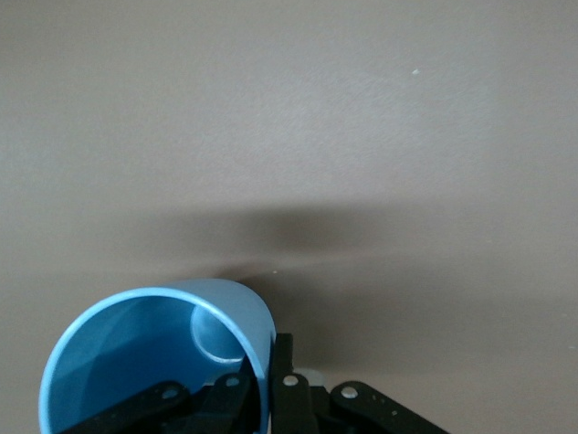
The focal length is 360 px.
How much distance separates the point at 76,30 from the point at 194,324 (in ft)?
0.624

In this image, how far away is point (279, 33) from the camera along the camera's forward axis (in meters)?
0.208

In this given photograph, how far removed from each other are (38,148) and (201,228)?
11.4 centimetres

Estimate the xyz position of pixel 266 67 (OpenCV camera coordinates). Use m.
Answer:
(-0.014, -0.089, 0.211)

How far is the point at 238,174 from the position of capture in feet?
0.721

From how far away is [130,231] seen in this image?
0.228m

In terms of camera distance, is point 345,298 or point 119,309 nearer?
point 119,309

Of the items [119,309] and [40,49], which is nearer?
[119,309]

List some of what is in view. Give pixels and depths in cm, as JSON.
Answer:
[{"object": "blue cup", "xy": [152, 358], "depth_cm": 17.9}]

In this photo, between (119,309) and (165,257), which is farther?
(165,257)

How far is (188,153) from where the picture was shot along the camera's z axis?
0.720 ft

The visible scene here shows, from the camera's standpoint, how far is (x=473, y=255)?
220 mm

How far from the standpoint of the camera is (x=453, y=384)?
0.231m

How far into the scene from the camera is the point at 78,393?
139 mm

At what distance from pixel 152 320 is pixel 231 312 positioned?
0.074m

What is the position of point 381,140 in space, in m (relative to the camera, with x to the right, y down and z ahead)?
(0.056, -0.046, 0.213)

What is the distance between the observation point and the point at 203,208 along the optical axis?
0.223 meters

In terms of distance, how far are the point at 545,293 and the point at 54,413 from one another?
26.6cm
